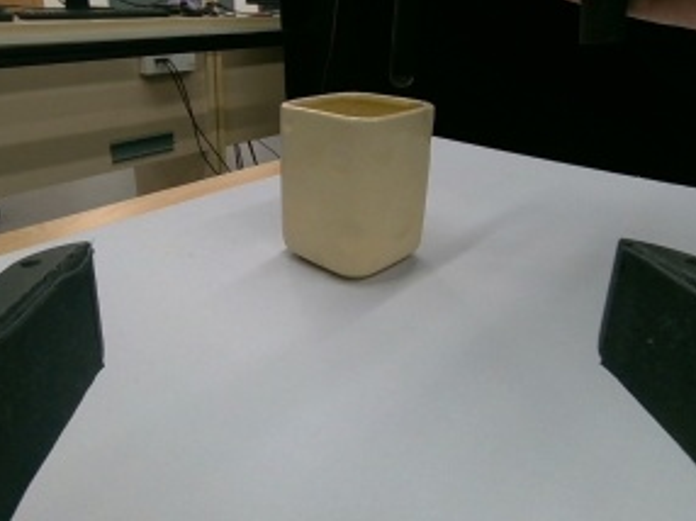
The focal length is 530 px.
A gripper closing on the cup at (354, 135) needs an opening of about 9.8cm.
